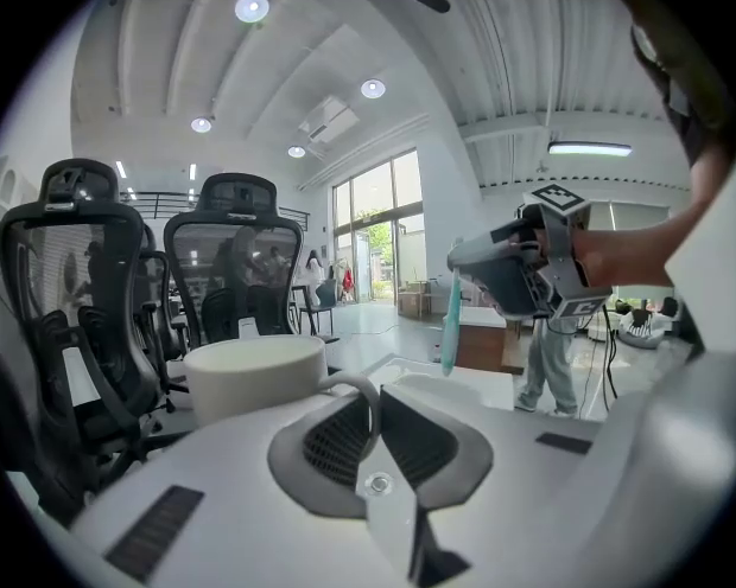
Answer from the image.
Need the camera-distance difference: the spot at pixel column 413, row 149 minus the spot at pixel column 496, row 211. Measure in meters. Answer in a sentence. The range offset of the spot at pixel column 413, row 149 beyond the spot at pixel column 496, row 211 is 1.32 meters.
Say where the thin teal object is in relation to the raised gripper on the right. Held in its jaws, hanging down
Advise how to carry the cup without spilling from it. Hold the handle firmly, keep it upright
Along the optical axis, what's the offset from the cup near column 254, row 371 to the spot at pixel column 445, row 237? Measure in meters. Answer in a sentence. Relative to the cup near column 254, row 371, the spot at pixel column 445, row 237 is further back by 3.56 meters.
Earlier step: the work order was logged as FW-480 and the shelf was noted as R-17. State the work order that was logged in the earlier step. The work order logged was FW-480.
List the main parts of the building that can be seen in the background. Ceiling lights, tall windows, white walls, floor
